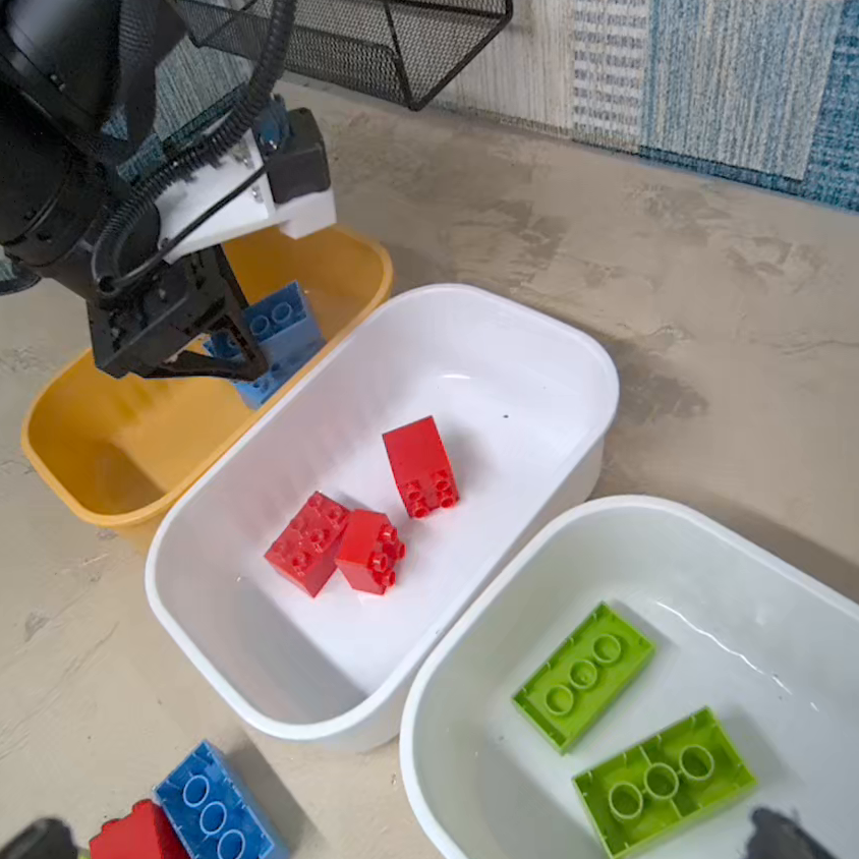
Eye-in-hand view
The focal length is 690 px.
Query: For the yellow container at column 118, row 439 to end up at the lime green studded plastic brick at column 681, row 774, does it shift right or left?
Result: right
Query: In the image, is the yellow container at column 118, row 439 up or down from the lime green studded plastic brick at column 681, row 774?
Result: up
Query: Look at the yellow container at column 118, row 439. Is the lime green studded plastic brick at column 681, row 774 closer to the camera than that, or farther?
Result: closer
